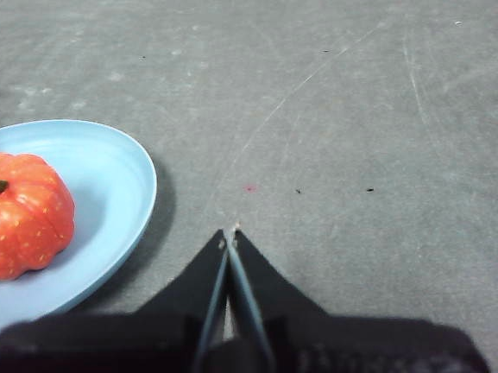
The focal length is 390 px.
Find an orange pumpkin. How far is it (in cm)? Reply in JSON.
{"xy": [9, 204], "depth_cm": 21.4}
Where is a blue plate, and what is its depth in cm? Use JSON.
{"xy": [105, 169], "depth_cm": 31.5}
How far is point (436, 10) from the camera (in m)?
0.557
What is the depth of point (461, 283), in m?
0.228
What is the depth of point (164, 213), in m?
0.283
